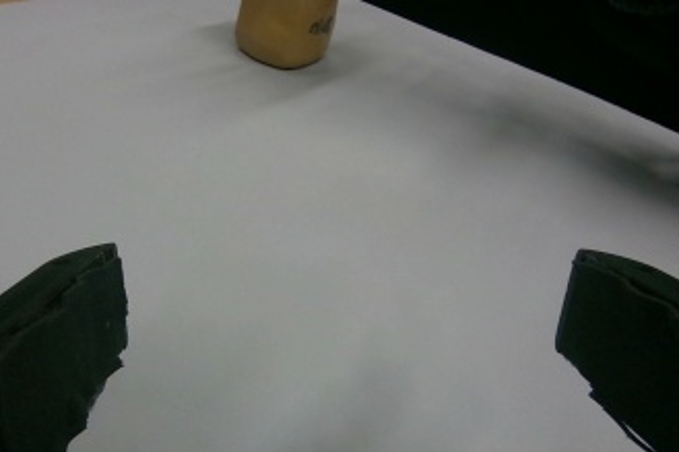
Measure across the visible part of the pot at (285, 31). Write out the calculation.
Actual span ≈ 7.7 cm
Edge pixels: (236, 35), (331, 35)
Span in pixels = 331 - 236 = 95 px
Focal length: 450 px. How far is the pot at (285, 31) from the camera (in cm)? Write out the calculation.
Distance from the camera = focal length × actual span / span in pixels = 450 × 7.7 / 95 = 36.5 cm
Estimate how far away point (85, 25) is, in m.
0.35
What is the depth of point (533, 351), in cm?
20.2
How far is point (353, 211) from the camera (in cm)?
24.9
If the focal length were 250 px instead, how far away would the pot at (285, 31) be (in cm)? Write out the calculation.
Distance from the camera = focal length × actual span / span in pixels = 250 × 7.7 / 95 = 20.3 cm
